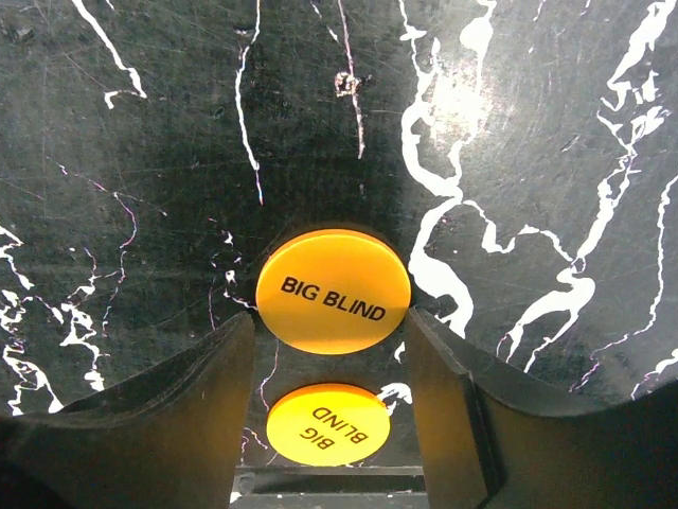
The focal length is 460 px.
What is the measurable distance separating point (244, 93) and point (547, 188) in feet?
0.283

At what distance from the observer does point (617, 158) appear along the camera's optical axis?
0.413 feet

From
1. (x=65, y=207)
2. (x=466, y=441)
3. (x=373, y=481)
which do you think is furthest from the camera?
(x=373, y=481)

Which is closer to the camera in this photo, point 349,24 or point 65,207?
point 349,24

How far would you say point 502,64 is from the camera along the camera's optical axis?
4.35 inches

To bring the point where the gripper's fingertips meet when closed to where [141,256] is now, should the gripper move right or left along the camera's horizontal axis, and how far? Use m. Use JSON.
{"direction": "left", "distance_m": 0.056}

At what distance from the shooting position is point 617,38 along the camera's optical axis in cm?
10.8

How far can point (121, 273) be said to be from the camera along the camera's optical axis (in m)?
0.138

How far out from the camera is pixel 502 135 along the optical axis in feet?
0.395

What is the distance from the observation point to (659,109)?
0.119 meters

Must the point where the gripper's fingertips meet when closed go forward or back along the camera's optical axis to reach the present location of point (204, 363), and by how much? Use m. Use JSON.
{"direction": "back", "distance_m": 0.053}

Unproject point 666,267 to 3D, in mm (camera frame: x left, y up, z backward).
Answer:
(-106, -4, -149)

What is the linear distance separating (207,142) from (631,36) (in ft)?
0.347

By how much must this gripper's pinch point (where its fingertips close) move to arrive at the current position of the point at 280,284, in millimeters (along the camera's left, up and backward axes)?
(15, 12, 12)

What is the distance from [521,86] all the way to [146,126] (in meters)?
0.094

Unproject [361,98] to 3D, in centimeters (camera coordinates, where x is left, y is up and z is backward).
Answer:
(-0.6, 3.8, -11.3)

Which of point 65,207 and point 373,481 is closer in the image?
point 65,207

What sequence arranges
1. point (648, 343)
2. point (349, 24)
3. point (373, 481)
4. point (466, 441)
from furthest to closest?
point (373, 481), point (648, 343), point (349, 24), point (466, 441)

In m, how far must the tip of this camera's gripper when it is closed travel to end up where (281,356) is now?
0.027

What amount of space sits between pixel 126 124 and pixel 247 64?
0.034m

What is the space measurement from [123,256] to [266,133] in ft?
0.190

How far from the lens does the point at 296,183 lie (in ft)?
0.410

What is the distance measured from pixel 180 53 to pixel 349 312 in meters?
0.085

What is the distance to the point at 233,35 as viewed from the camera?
0.104 meters

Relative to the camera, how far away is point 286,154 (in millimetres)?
120

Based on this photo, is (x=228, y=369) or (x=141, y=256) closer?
(x=228, y=369)

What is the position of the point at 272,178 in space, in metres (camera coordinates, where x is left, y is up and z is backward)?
(0.018, 0.020, -0.124)
